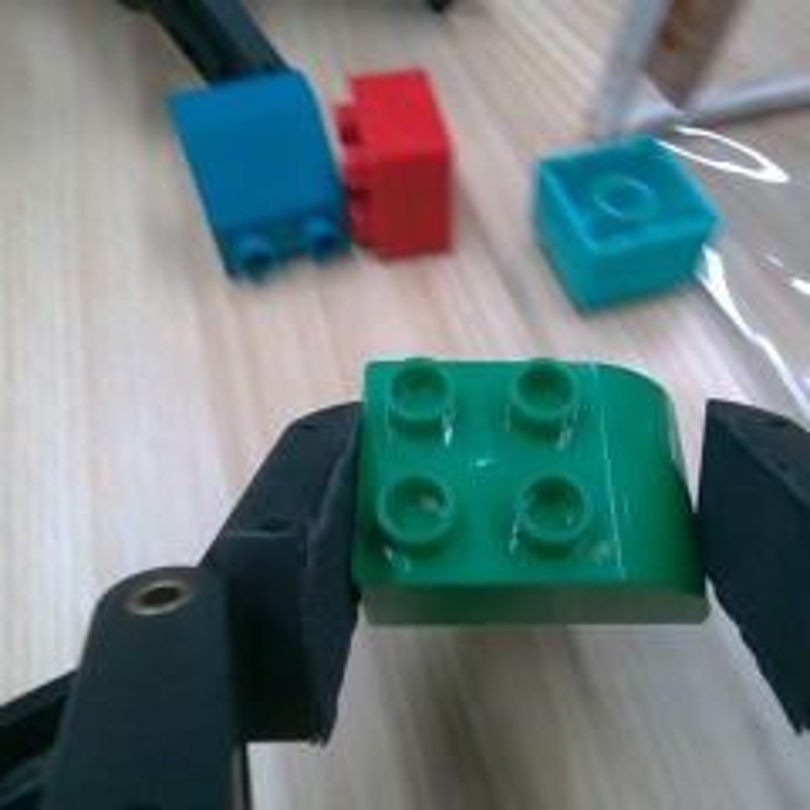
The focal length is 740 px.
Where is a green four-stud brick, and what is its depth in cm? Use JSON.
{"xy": [518, 474], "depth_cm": 9.0}
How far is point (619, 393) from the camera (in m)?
0.097
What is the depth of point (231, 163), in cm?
16.3
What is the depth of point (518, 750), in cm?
12.2
